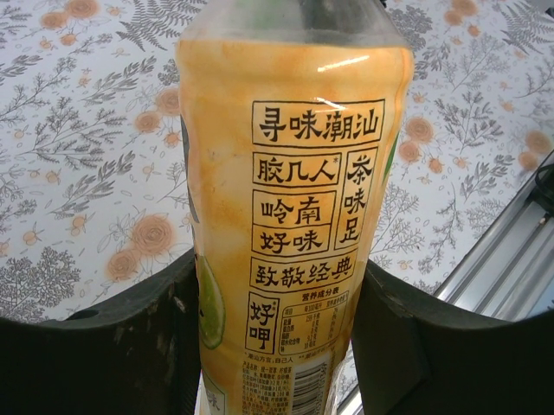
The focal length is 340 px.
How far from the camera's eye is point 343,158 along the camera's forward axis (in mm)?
73

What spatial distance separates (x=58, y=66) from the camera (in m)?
0.418

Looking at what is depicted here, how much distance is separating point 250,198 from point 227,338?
4.6 centimetres

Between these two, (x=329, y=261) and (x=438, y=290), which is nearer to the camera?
(x=329, y=261)

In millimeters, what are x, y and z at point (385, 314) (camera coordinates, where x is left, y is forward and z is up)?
(-29, 86, -27)

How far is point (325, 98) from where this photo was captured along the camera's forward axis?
6.7 centimetres

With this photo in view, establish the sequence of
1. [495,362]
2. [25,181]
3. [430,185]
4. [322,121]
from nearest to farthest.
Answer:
[495,362], [322,121], [25,181], [430,185]

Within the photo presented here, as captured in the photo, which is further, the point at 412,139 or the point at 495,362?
the point at 412,139

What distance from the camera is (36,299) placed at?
1.066ft

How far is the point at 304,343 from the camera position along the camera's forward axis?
9.4 cm

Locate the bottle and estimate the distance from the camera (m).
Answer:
[294, 216], 0.077 m

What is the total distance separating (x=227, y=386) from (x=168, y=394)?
2.4 cm

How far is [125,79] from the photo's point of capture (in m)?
0.423

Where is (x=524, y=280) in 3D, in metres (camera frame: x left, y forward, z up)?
(-0.300, 0.401, -0.087)

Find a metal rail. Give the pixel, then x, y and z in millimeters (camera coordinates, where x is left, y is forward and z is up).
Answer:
(511, 251), at (-292, 413, -53)

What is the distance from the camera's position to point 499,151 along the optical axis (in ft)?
1.522

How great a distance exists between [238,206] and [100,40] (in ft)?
1.566

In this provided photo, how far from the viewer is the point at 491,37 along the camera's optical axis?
543 millimetres

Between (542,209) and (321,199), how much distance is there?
501 millimetres
